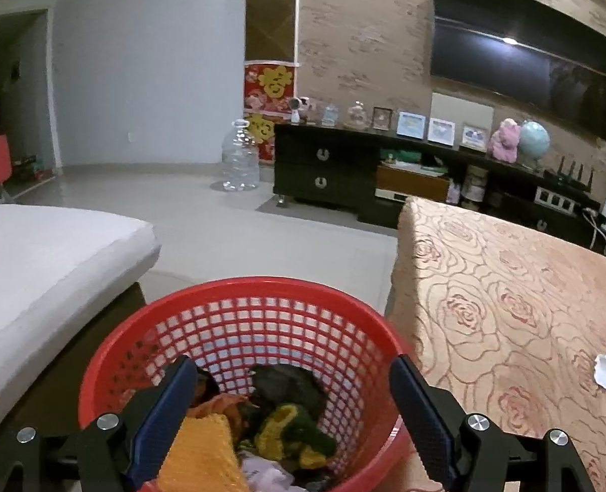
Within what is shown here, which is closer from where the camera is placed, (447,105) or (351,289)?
(351,289)

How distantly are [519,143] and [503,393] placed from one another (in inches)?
57.12

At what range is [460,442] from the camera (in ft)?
0.20

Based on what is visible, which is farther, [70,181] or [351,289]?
[70,181]

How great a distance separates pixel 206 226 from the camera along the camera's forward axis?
1.41 m

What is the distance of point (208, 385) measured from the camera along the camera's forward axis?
237 mm

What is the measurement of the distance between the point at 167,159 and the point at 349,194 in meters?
1.54

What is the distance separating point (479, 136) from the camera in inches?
48.10

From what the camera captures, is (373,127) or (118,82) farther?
(118,82)

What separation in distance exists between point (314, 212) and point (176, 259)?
0.73 metres

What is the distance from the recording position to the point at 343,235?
137.7 centimetres

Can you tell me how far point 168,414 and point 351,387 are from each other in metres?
0.18

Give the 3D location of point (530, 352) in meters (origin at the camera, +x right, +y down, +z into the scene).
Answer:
(0.259, 0.110, 0.267)

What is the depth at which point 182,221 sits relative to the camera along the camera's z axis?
1465 mm

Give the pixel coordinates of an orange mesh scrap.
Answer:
(203, 465)

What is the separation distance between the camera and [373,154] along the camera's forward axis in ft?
4.50

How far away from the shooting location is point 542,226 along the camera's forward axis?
3.747ft

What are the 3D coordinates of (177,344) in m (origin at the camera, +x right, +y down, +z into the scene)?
(-0.106, 0.081, 0.238)
